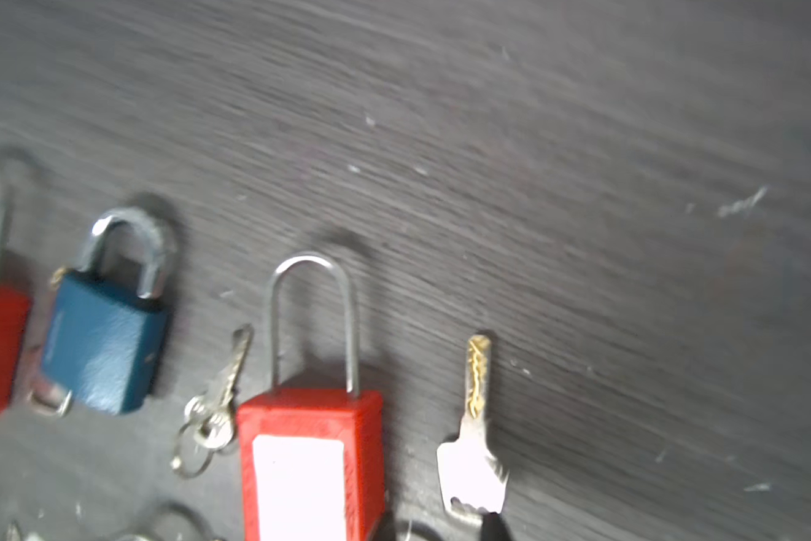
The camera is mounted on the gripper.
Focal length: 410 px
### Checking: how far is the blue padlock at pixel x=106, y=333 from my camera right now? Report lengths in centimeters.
Somewhere near 13.4 cm.

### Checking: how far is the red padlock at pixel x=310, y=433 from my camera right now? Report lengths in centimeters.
Somewhere near 11.6 cm.

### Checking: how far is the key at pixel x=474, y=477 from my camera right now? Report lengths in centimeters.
Somewhere near 12.5 cm.

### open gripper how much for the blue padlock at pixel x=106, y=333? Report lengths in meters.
About 0.037 m across.

